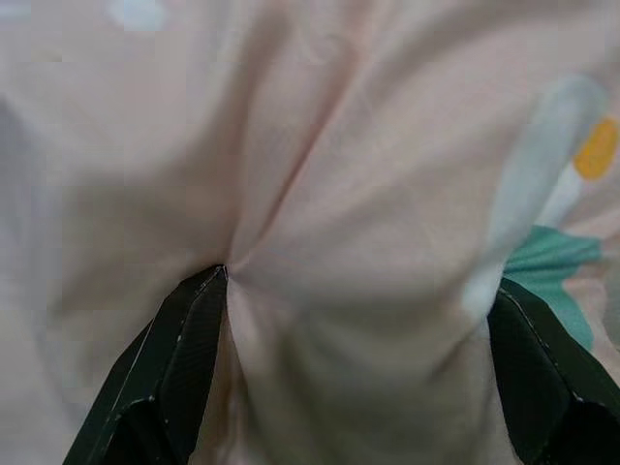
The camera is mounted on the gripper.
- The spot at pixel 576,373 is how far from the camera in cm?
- Around 6.8 cm.
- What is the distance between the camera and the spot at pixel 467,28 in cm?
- Around 7.8 cm.
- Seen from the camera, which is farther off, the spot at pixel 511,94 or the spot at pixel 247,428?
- The spot at pixel 247,428.
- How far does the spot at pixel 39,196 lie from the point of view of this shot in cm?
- Around 7.9 cm.
